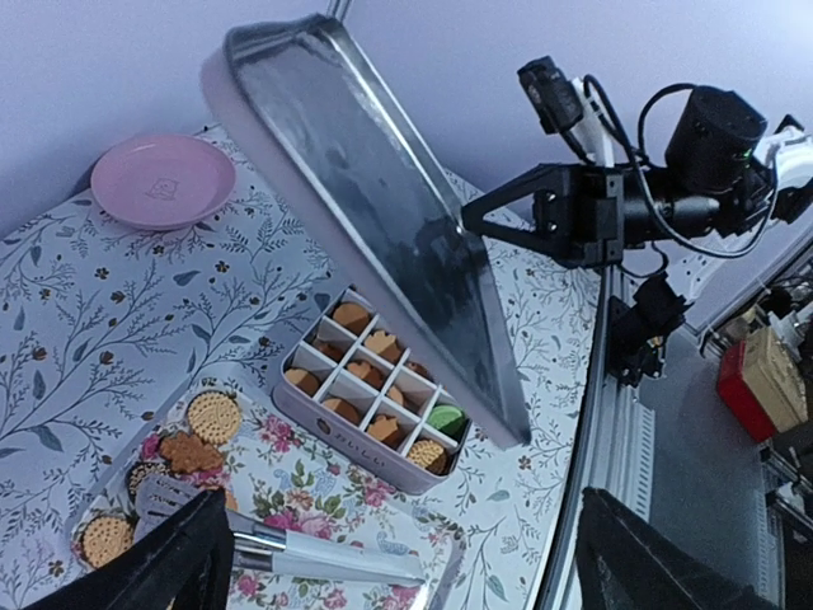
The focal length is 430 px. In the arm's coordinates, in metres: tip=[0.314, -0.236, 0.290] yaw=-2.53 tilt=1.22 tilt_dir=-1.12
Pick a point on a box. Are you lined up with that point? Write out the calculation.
Box: pixel (348, 437)
Going straight down, the gripper lands at: (269, 582)
Gap right in the picture ≈ 0.050 m
Gap up in the picture ≈ 0.130 m
Picture right, in the arm's axes = (cos(yaw), sin(yaw)) = (cos(-2.53), sin(-2.53)) = (-0.819, -0.574)
Picture up, in the arm's axes = (-sin(yaw), cos(yaw)) = (0.574, -0.819)
Move = gap right · picture right + gap up · picture up = 0.050 · (-0.819, -0.574) + 0.130 · (0.574, -0.819) = (0.034, -0.135) m
Target = tip + move = (0.314, -0.236) + (0.034, -0.135) = (0.348, -0.371) m
Distance to move = √(0.034² + (-0.135)²) = 0.139 m
Lined up (within 0.02 m)? 0.139 ≥ 0.02, so no
